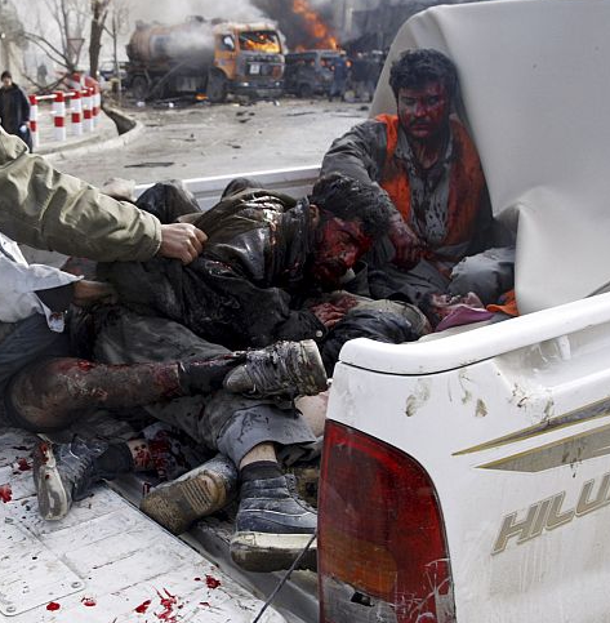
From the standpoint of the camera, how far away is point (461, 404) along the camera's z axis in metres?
1.79

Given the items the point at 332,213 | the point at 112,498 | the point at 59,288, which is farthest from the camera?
the point at 332,213

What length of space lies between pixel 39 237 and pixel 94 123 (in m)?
20.1

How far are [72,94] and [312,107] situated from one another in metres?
12.0

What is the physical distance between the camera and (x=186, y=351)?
122 inches

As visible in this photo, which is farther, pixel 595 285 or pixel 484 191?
pixel 484 191

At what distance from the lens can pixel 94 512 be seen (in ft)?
8.40

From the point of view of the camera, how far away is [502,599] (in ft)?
6.39

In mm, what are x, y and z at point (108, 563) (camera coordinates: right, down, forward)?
(-483, 620, 2290)

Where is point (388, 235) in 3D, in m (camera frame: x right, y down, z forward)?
(0.35, -0.32, 3.97)

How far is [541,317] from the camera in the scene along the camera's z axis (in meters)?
1.98

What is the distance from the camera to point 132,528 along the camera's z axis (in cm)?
247

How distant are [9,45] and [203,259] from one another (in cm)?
2902

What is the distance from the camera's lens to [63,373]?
3.03m

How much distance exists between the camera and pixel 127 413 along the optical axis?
321 cm

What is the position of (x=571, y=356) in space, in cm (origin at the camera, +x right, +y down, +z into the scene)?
(55, 9, 199)

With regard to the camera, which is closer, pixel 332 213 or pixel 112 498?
pixel 112 498

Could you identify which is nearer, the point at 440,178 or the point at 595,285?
the point at 595,285

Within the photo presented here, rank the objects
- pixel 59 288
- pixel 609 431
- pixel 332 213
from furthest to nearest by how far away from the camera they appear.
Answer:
pixel 332 213 > pixel 59 288 > pixel 609 431

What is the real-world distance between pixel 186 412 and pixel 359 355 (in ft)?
4.12

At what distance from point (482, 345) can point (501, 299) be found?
187cm

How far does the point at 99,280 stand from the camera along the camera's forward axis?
3.25 meters

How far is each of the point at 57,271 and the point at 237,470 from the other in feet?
3.10
